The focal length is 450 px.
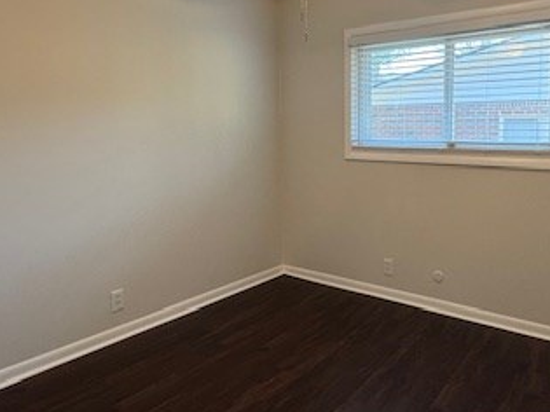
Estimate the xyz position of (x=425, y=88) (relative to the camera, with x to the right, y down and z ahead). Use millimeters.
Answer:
(1123, -874, 3116)

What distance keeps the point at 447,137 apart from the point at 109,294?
8.15 feet

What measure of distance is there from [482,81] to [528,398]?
1918 mm

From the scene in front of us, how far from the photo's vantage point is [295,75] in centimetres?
383

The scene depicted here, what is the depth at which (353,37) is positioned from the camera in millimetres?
3392

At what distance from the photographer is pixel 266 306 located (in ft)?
11.4

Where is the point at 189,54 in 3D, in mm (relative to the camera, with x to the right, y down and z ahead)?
(-592, -1105, 3247)

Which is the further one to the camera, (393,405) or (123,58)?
(123,58)

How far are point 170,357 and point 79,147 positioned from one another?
135cm

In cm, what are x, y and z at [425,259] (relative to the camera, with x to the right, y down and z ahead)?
(113, 38, 323)

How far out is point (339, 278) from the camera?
3.80 metres

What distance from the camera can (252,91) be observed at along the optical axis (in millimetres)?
3740

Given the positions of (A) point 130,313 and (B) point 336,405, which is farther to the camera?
(A) point 130,313

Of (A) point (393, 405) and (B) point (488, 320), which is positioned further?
(B) point (488, 320)

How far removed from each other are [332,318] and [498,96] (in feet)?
6.23

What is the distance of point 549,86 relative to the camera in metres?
2.53

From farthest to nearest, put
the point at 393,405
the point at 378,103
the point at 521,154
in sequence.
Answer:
the point at 378,103, the point at 521,154, the point at 393,405

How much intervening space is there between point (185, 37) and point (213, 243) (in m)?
1.56

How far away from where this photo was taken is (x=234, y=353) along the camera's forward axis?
2.81m

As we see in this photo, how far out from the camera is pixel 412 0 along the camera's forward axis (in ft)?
9.90

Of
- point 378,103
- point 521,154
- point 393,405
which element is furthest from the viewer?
point 378,103

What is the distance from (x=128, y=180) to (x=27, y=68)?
2.82 ft

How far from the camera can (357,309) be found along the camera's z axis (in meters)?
3.32
